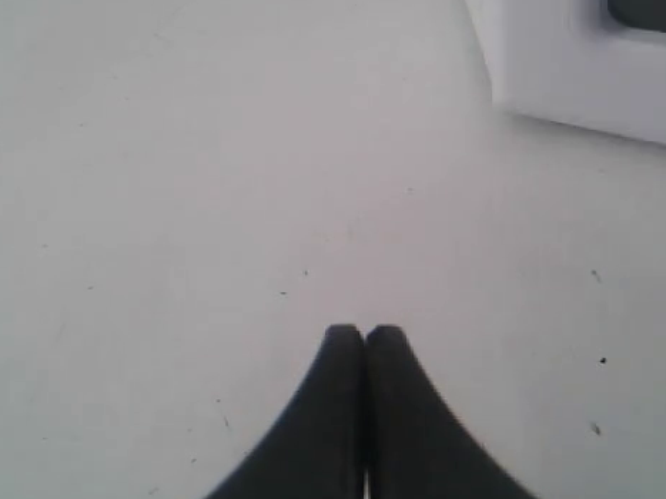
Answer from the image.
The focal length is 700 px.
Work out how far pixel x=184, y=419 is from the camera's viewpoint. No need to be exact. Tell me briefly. Looks like 11 in.
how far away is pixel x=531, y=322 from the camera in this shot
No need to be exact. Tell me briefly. About 11 in from the camera.
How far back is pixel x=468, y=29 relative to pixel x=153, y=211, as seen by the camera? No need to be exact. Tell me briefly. 3 in behind.
